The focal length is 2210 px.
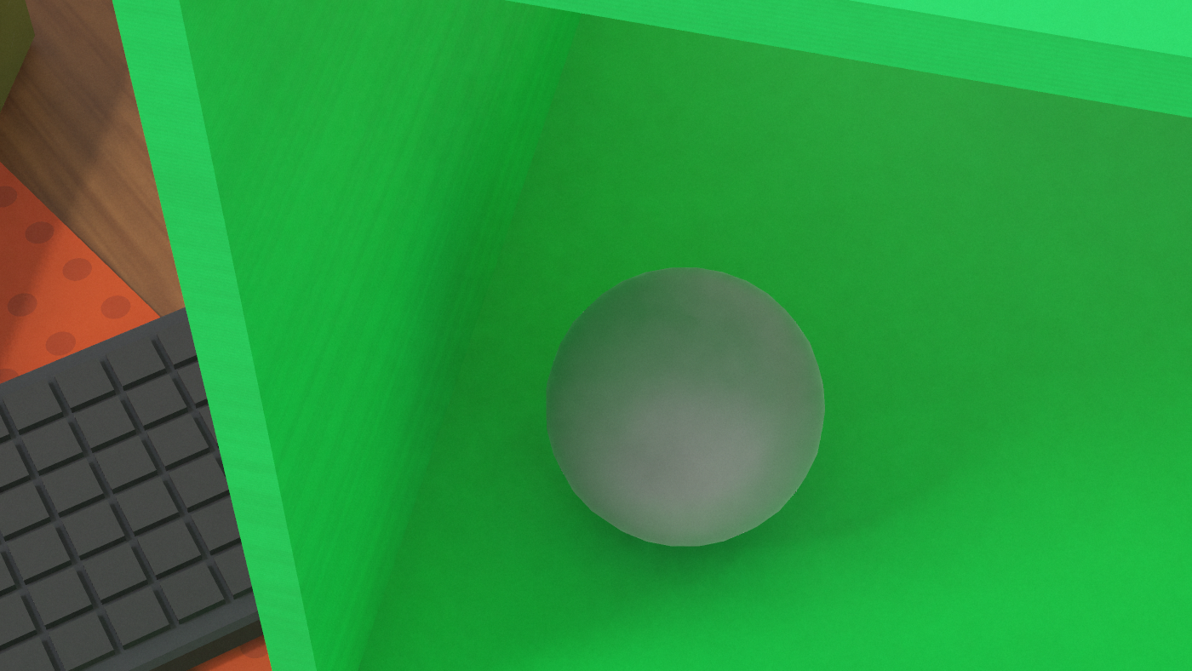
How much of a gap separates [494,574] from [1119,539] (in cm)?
9.9

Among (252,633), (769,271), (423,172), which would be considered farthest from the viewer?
(252,633)

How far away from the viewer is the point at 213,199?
0.751 ft

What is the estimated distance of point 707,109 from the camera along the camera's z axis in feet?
1.330

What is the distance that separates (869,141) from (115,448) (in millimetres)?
412

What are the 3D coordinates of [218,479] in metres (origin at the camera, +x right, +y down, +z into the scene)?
(-0.126, 0.048, 0.738)

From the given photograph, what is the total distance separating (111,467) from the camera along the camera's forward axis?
741 mm

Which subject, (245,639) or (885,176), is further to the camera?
(245,639)

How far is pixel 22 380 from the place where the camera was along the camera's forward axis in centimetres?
76.7

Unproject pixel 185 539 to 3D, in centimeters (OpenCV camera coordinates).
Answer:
(-13.5, 6.7, 72.4)

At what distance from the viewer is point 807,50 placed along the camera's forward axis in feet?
0.632

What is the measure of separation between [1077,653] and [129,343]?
0.498 metres

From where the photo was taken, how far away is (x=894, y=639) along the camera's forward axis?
33.9 cm

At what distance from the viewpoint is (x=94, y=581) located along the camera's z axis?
0.715 m

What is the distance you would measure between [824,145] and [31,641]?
39.6cm

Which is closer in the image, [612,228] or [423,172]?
[423,172]

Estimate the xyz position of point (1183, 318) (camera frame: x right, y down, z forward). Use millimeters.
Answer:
(100, -3, 377)

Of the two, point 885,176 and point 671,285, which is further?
point 885,176

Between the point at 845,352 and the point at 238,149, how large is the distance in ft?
0.535

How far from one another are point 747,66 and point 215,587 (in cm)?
36.2

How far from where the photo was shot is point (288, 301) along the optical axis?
0.261 metres

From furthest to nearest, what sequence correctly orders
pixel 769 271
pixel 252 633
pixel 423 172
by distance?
pixel 252 633 > pixel 769 271 > pixel 423 172

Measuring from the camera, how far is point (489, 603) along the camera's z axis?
343mm
